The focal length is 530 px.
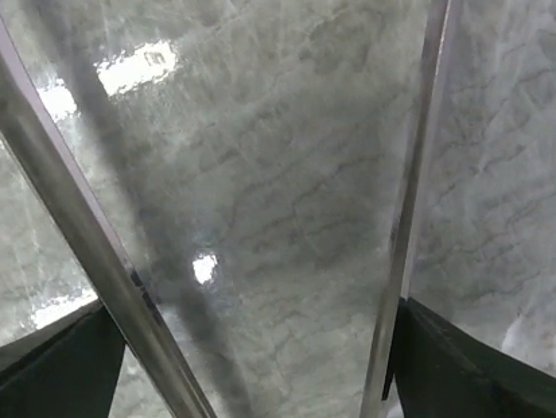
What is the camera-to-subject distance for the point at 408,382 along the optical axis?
0.122m

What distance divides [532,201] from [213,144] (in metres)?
0.083

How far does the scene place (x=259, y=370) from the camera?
159 millimetres

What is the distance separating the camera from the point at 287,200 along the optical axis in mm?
140

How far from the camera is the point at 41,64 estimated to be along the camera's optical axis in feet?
0.436

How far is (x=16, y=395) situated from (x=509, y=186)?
0.392 ft

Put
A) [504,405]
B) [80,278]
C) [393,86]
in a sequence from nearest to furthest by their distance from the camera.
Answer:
[504,405] < [393,86] < [80,278]

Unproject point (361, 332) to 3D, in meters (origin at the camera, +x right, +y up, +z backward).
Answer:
(0.024, -0.036, -0.152)

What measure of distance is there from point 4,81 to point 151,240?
2.15 inches

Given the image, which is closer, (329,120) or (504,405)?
(504,405)

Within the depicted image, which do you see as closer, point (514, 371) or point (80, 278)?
point (514, 371)

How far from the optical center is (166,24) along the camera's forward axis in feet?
0.419

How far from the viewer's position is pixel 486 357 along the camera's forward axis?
94 mm

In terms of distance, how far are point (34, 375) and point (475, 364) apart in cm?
7.8

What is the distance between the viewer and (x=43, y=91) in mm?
135

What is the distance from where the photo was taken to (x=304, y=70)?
0.424 feet

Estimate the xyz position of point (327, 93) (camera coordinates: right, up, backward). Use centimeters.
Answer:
(1.2, 2.8, -13.0)

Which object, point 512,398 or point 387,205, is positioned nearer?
point 512,398

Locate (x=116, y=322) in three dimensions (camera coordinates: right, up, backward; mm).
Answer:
(-42, -30, -136)

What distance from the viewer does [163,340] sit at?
0.517 ft

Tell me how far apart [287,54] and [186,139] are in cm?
3.3

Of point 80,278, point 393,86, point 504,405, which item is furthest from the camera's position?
point 80,278

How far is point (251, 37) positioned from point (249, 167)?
0.032 metres
